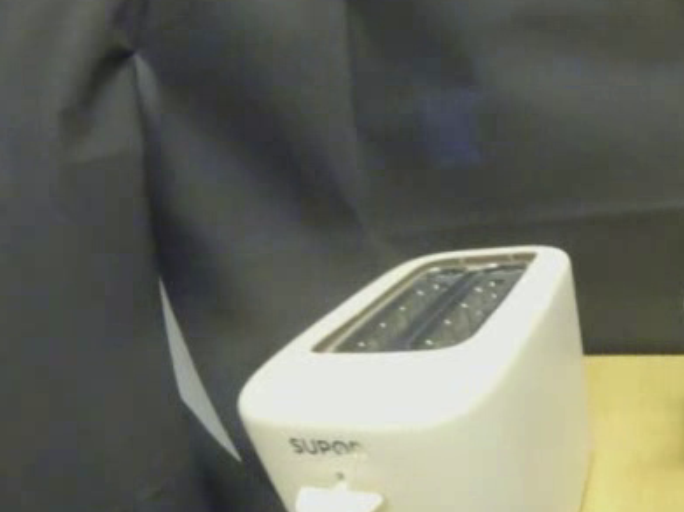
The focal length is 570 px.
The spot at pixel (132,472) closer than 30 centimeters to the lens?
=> No
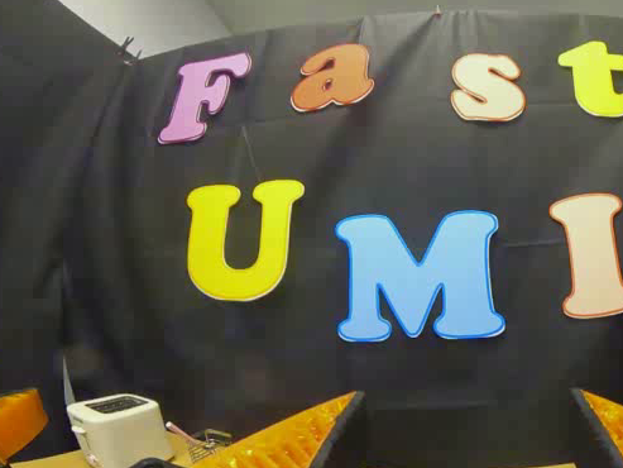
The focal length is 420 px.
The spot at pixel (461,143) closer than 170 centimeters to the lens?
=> Yes
